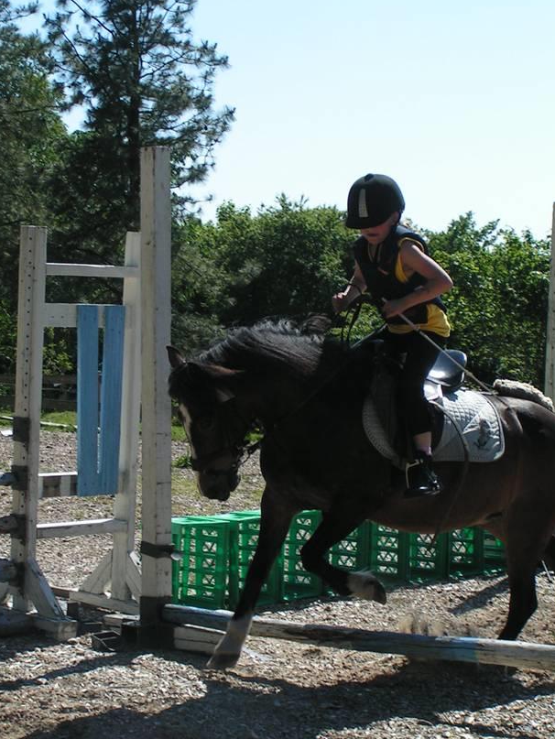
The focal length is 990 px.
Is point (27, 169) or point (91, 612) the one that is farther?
point (27, 169)

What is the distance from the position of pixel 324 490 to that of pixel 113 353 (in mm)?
2321

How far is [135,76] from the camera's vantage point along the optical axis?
99.8 ft

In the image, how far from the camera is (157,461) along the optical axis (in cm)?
638

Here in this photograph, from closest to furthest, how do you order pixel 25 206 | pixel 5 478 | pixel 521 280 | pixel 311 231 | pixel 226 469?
pixel 226 469 < pixel 5 478 < pixel 521 280 < pixel 25 206 < pixel 311 231

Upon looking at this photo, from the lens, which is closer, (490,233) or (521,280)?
(521,280)

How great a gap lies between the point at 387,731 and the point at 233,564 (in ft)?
8.73

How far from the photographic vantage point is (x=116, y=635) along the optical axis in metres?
6.53

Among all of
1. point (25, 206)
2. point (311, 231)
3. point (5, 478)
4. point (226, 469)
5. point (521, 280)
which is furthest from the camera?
point (311, 231)

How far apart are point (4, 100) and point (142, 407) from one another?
30.7 metres

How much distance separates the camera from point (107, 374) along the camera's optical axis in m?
7.19

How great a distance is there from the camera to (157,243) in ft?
21.1

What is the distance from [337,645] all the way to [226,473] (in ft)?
4.02

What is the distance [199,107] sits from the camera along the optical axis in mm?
30549

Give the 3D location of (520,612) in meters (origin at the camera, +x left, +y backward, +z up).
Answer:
(-1.59, -6.49, -1.59)

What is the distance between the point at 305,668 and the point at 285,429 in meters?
1.63

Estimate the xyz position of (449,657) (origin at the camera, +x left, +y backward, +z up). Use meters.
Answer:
(-0.94, -5.43, -1.57)

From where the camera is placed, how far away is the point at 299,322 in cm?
610

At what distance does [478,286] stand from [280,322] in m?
14.7

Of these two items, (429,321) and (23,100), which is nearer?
(429,321)

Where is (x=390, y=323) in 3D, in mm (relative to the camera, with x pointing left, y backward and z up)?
(-678, -5927, 275)

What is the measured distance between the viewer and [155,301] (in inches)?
252

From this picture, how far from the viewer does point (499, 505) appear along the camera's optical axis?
653 centimetres
